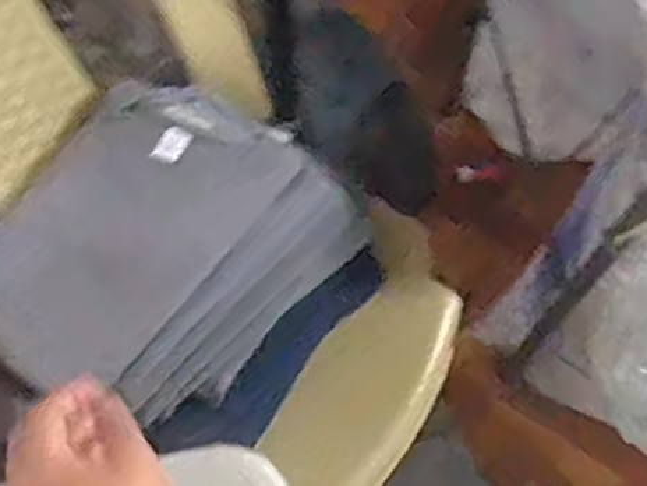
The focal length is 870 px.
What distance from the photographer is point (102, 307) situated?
72.1cm

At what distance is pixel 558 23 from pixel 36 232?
84.2cm

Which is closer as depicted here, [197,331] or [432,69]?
[197,331]

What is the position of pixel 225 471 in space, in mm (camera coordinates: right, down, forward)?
(-60, 140, 534)

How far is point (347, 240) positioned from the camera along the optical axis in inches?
31.61

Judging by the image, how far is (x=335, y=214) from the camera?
0.80 meters

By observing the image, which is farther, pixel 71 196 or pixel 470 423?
pixel 470 423

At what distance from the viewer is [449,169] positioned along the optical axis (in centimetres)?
153.5

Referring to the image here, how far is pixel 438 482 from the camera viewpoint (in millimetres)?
1313

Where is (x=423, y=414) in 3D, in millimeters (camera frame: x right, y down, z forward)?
(114, 195, 997)

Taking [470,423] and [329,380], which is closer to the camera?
[329,380]

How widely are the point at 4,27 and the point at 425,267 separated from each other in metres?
0.52

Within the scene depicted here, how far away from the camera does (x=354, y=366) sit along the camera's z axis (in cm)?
100.3

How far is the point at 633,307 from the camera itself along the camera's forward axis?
97.0 centimetres

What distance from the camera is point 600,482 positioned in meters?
1.34

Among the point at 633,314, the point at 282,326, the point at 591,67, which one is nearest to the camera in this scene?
the point at 282,326

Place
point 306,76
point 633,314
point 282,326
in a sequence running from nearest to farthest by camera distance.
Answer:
point 282,326
point 633,314
point 306,76

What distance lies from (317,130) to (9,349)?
0.91m

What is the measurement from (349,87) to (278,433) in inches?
30.49

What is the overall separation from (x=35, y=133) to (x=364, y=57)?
869 millimetres

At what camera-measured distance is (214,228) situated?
2.532 feet

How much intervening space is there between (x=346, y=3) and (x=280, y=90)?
243 millimetres

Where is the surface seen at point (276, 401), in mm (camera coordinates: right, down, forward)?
(-42, 141, 778)
